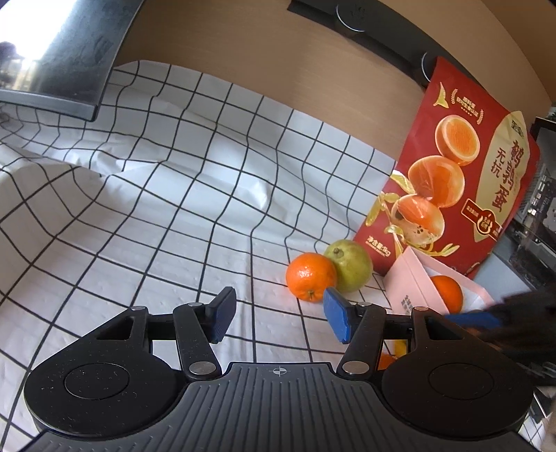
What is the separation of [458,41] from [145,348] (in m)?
0.558

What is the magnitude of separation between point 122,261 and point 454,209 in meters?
0.410

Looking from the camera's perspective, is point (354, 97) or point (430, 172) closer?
point (430, 172)

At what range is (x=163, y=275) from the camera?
20.3 centimetres

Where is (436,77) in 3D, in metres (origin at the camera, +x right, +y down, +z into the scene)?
(0.227, -0.219, 0.277)

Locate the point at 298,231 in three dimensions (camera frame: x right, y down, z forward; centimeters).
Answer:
(2.5, 0.2, 34.8)

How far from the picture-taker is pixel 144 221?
0.831ft

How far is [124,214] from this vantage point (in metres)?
0.245

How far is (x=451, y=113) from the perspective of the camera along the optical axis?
0.933ft

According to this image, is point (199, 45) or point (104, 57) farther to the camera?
point (199, 45)

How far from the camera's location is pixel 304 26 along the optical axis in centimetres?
28.8

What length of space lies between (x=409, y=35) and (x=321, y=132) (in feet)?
0.739

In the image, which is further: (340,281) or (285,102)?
(285,102)

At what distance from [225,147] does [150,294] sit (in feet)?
0.646

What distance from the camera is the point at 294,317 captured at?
0.227 m

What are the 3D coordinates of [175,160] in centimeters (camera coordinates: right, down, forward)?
(-13.0, -8.6, 30.0)

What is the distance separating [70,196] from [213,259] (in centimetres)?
16.9

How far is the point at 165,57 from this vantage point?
0.285m

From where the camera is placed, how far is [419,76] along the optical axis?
1.015 feet

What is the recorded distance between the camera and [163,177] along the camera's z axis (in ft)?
0.893

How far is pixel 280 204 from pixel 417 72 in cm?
30.1
